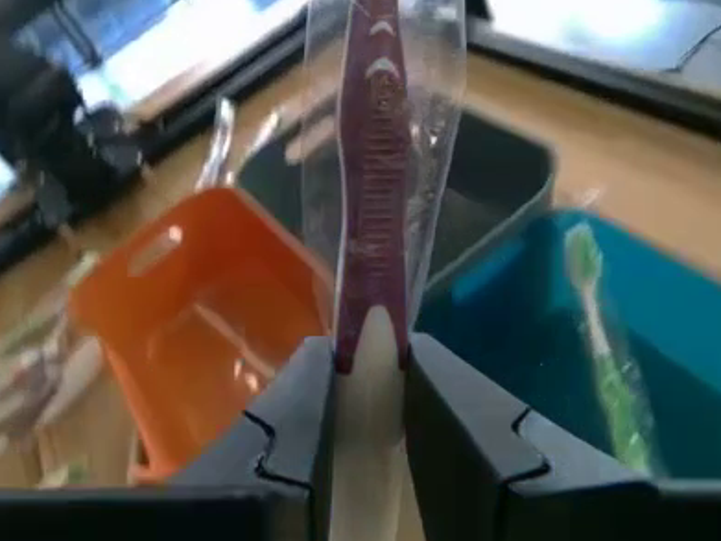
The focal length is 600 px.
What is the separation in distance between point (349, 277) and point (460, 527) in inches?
1.61

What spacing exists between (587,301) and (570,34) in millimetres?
1961

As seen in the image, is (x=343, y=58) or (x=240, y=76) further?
(x=240, y=76)

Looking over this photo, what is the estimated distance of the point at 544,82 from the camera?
0.51 meters

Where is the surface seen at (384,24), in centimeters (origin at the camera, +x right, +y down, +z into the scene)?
(0.4, -4.0, 9.7)

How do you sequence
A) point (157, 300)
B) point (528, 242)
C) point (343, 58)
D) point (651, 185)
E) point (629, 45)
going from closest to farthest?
point (343, 58)
point (528, 242)
point (651, 185)
point (157, 300)
point (629, 45)

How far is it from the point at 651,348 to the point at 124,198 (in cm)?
51.5

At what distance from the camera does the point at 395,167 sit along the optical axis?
99mm

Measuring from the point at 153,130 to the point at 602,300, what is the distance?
54.0cm

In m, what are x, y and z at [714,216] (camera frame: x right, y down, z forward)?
(0.210, -0.032, 0.371)

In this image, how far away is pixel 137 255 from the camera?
432 mm

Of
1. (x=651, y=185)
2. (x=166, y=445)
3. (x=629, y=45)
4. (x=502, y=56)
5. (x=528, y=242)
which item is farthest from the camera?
(x=629, y=45)

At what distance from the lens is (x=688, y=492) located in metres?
0.04

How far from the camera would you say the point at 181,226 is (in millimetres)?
441

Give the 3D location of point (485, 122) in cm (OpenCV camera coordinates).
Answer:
(7.7, -9.2, 37.6)

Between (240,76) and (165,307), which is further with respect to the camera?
(240,76)

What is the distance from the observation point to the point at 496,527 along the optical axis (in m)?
0.06

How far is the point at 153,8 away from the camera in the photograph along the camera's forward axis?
10.595 feet

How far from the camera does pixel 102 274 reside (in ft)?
1.38

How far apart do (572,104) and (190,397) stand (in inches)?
14.33

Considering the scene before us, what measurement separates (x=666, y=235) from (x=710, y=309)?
0.10 meters

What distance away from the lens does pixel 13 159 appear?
0.59m

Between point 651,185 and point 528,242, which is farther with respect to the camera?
point 651,185
